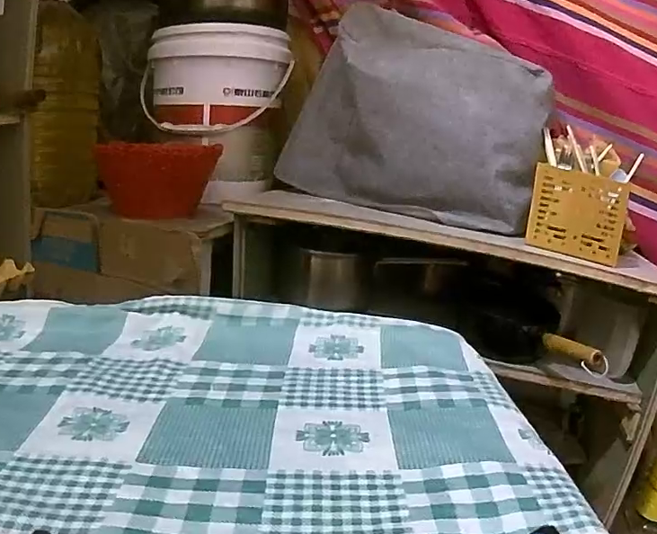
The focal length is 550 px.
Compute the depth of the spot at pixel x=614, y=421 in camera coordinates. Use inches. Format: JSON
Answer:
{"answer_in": 35.8}
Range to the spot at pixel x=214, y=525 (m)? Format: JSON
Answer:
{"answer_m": 0.258}
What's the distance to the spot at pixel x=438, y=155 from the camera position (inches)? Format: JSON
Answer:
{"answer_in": 35.6}
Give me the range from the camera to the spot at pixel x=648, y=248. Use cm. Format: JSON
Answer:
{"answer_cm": 106.6}
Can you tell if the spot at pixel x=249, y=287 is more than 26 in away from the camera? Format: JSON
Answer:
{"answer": true}
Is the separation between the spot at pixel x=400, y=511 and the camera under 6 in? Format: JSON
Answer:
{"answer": false}
